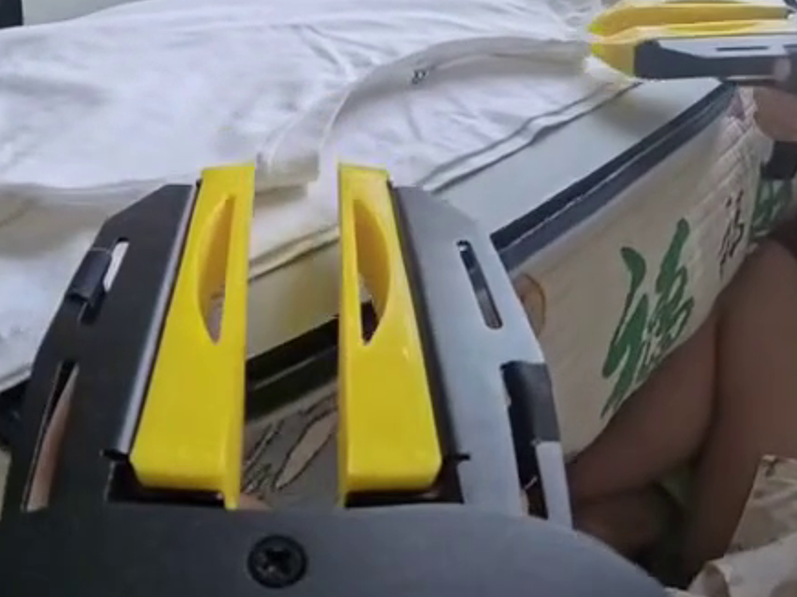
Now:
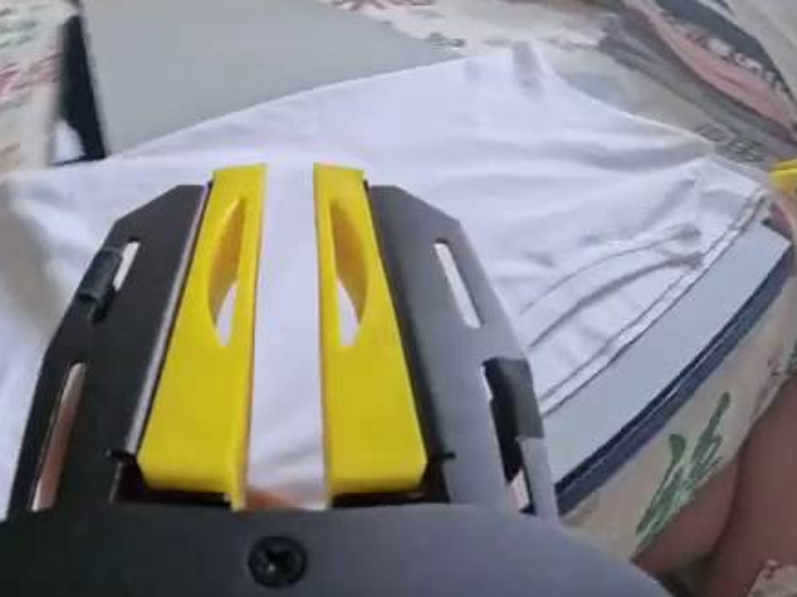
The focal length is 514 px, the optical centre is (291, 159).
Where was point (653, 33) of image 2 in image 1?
out of view
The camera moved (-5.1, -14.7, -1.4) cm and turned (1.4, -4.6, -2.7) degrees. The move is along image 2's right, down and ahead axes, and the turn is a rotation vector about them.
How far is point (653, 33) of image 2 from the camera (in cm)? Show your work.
Match in image 1: out of view, so can't triangulate
Depth by eye ≈ 87.7 cm
